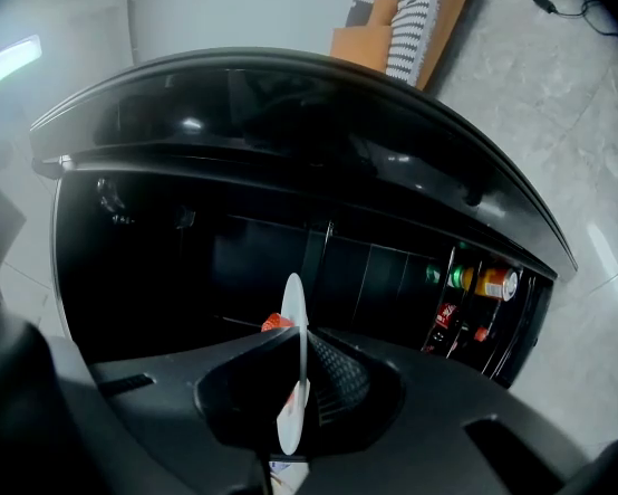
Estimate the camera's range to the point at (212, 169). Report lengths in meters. 0.093 m.
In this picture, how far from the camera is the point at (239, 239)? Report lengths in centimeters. 40.4 cm.
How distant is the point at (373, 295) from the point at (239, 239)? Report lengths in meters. 0.385 m.
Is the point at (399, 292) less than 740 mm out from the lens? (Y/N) Y.
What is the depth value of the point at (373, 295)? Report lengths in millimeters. 440 mm.
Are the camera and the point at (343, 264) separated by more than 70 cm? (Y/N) N.
